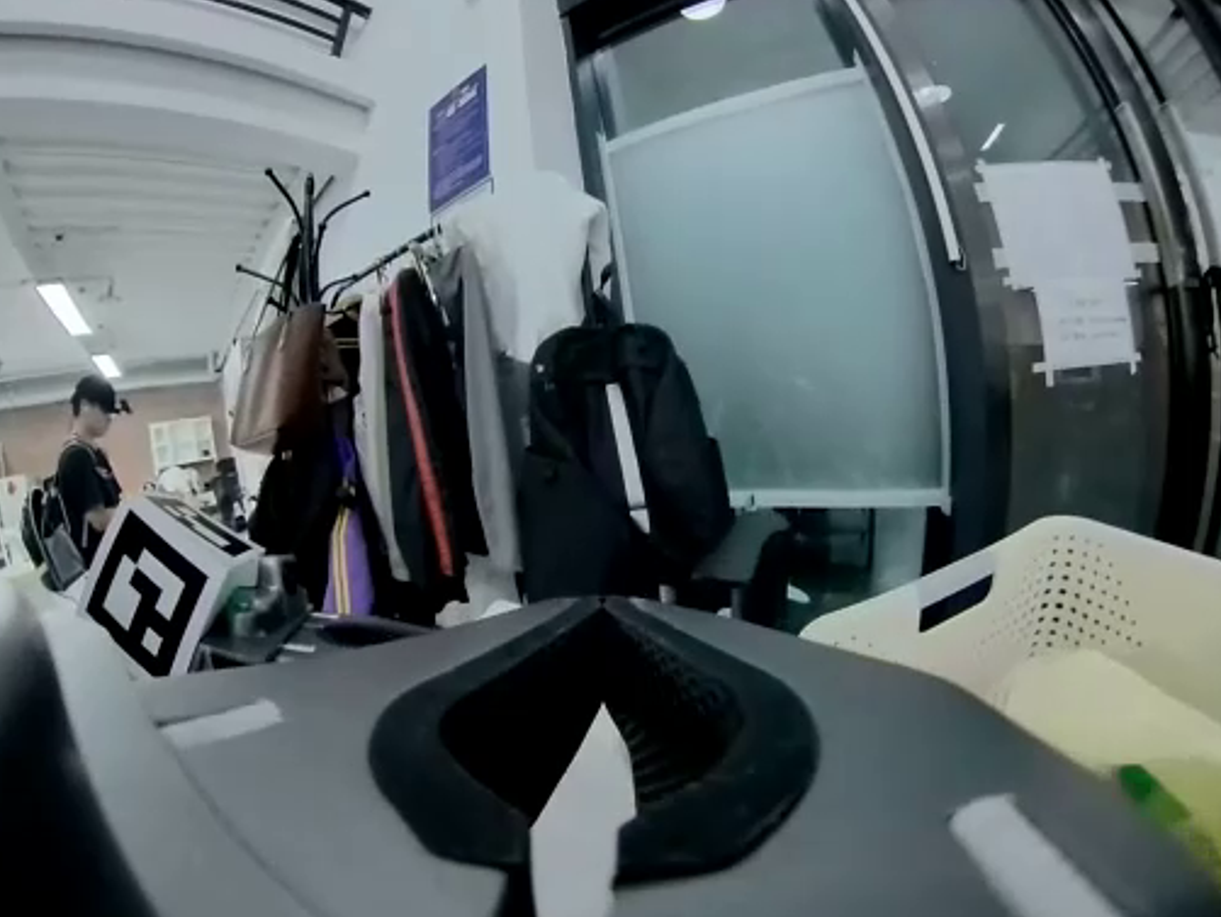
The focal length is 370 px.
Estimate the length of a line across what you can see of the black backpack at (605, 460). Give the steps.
Actual span ~ 29.0 cm
Opposite edges: (523, 463), (720, 458)
Apparent span = sqrt((720 - 523)**2 + (463 - 458)**2) = 197 px
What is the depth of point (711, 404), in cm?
108.2
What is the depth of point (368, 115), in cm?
132.4
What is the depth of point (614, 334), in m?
0.651
